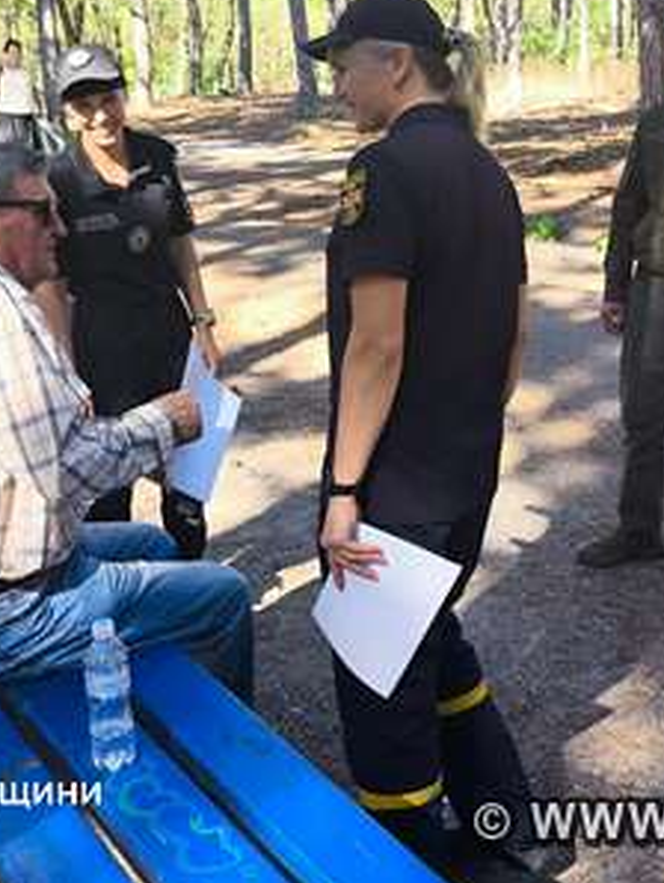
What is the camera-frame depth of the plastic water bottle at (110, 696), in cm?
214.3
